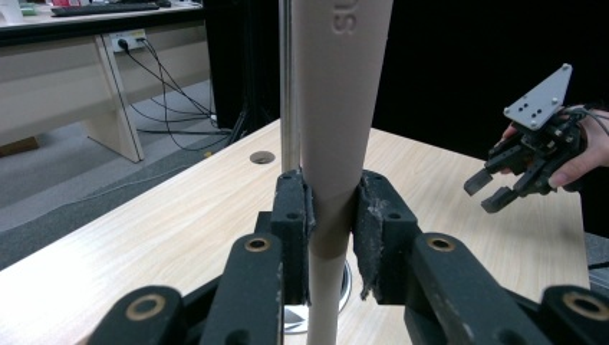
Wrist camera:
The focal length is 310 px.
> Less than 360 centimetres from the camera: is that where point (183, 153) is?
yes
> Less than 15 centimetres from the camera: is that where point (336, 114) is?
yes
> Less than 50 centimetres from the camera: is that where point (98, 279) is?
yes
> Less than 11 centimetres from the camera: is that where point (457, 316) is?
yes
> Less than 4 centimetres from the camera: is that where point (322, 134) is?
no
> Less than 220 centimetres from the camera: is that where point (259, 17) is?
yes
